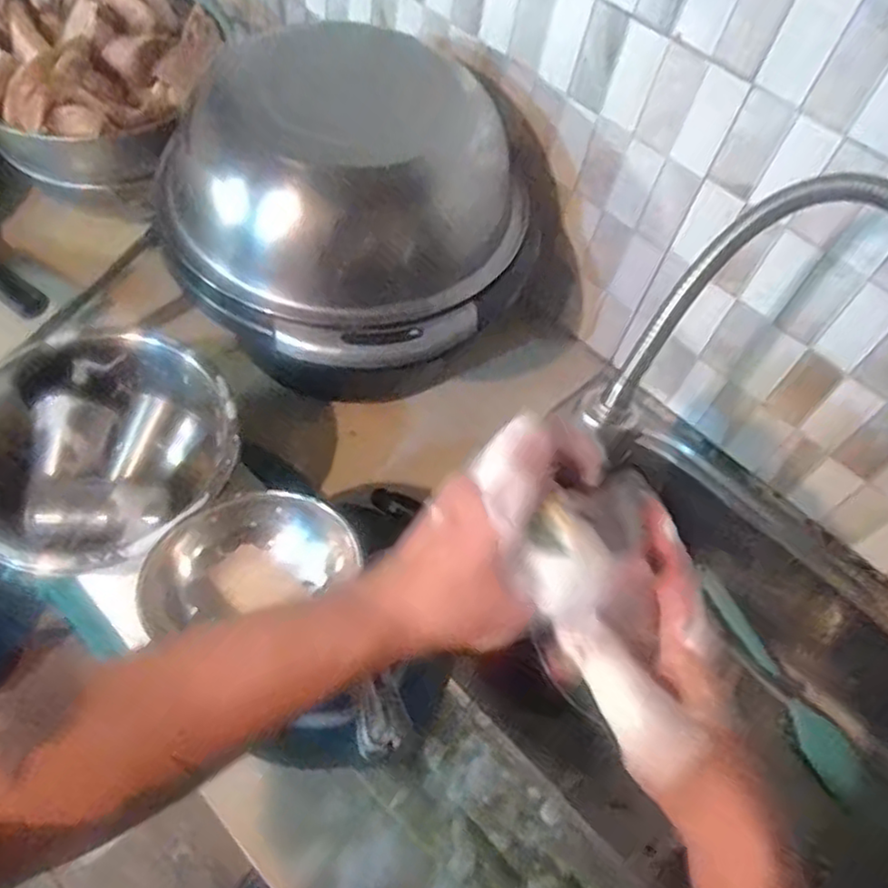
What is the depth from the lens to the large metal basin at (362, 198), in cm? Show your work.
Edge pixels: (152, 200), (528, 203)
Physical size parallel to the image plane ~ 33.0 cm
Size in pixels = sqrt((528 - 152)**2 + (203 - 200)**2) = 376 px
Focal length ~ 690 px
Depth = focal length * physical size / size in pixels = 690 * 33.0 / 376 = 60.6 cm
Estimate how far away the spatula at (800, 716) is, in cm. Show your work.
Edge pixels: (697, 570), (859, 792)
Physical size parallel to the image plane ~ 29.5 cm
Size in pixels = sqrt((859 - 697)**2 + (792 - 570)**2) = 275 px
Depth = focal length * physical size / size in pixels = 690 * 29.5 / 275 = 74.0 cm
